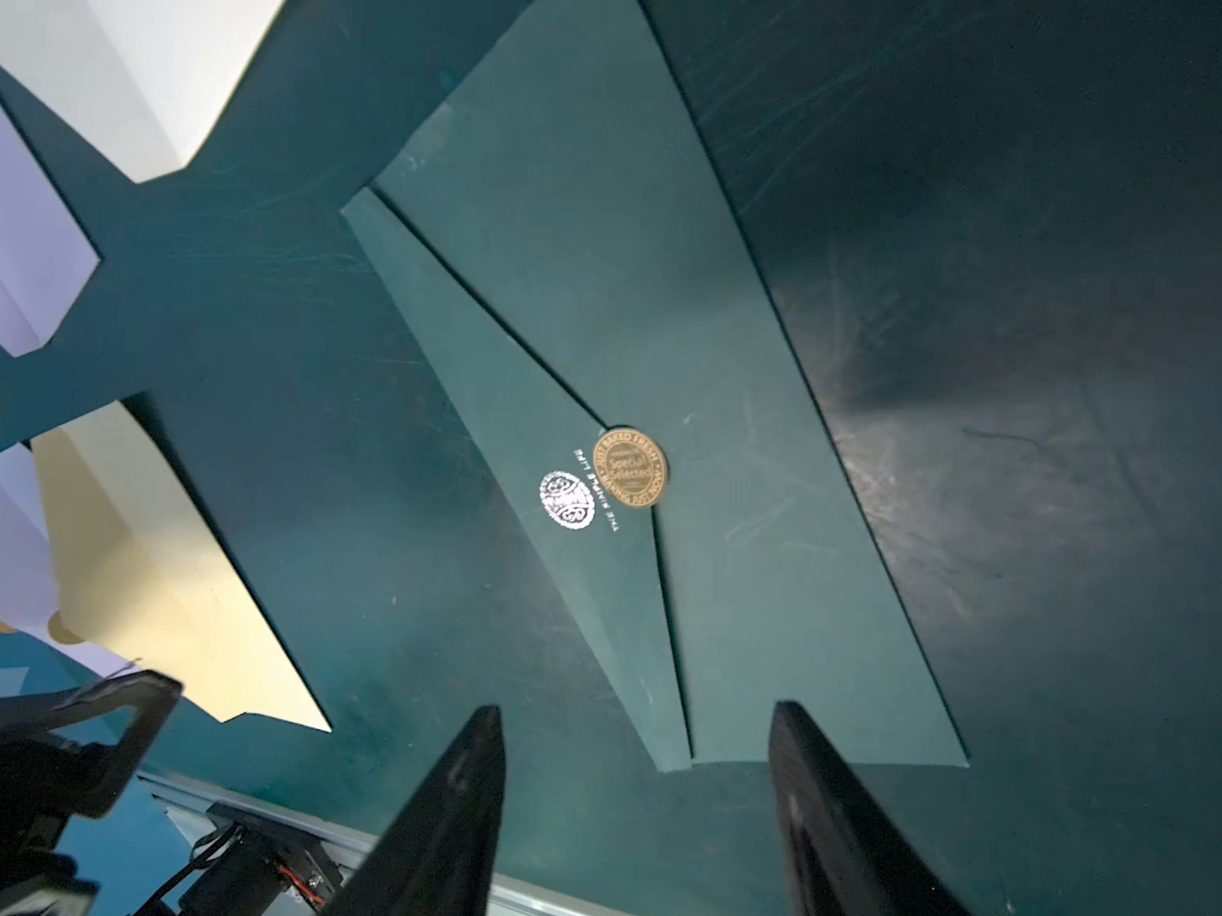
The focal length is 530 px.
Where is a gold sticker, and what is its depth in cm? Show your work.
Location: (631, 465)
Opposite edges: (595, 445), (665, 487)
Size in the image = sqrt((665 - 595)**2 + (487 - 445)**2) = 82 px
Real size ~ 2.5 cm
Distance = focal length * real size / size in the image = 530 * 2.5 / 82 = 16.2 cm
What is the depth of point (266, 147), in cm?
17.3
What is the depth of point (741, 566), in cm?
16.0
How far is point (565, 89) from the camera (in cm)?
12.8
